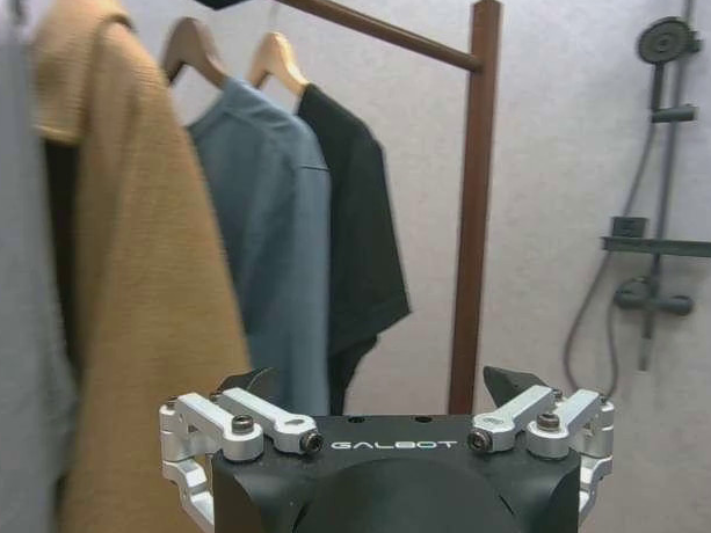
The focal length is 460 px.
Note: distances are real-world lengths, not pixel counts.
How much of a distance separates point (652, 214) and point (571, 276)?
29.1cm

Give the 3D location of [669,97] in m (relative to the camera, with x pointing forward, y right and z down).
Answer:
(1.289, 0.893, -0.480)

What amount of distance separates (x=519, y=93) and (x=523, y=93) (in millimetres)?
15

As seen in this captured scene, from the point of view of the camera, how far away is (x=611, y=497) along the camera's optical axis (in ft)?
4.696

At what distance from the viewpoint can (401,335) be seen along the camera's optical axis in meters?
1.827

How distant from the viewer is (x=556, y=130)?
148.7 cm

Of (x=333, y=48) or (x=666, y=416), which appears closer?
(x=666, y=416)

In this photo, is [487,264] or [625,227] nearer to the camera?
[625,227]

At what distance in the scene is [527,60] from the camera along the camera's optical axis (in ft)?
5.020

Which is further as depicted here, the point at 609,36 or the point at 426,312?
the point at 426,312

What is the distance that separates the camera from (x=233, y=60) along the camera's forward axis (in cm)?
227.5

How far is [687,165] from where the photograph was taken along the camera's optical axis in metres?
1.299

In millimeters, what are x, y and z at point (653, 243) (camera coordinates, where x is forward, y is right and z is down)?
(1252, 824, -62)

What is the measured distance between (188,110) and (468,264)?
195.2cm

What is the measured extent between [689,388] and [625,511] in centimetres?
44.4

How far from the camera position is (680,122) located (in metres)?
1.254

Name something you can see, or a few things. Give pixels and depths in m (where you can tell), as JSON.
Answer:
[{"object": "garment", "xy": [354, 218]}, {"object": "rack post", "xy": [476, 195], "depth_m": 0.799}]

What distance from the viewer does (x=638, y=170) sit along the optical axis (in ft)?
4.450
